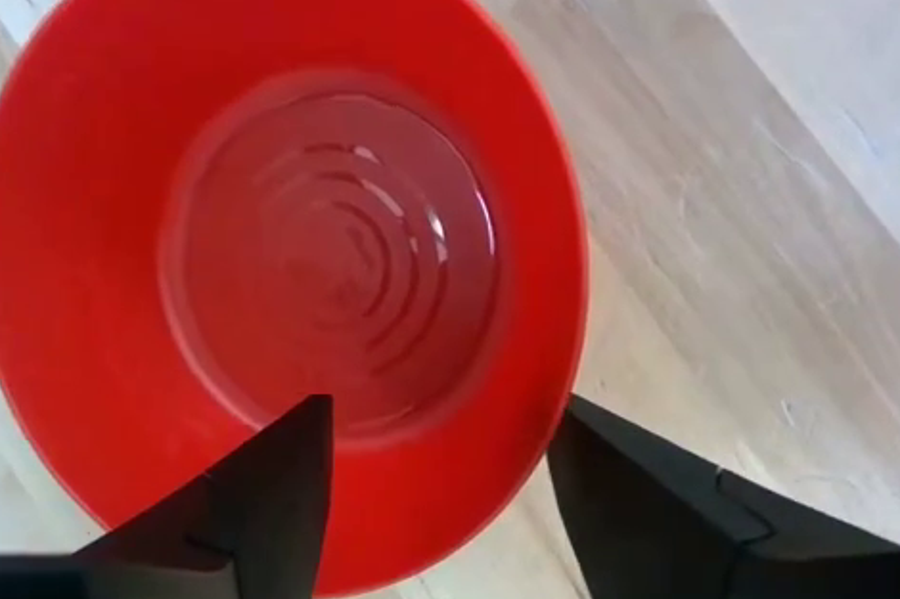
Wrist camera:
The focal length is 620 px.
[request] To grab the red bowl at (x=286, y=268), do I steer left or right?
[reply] left
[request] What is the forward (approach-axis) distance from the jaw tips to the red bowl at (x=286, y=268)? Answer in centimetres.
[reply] 5.2
